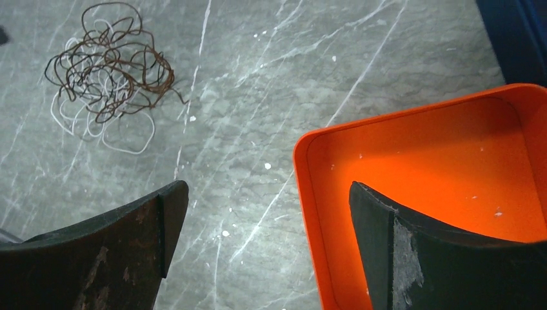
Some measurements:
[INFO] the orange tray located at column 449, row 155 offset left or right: right: 0.157 metres
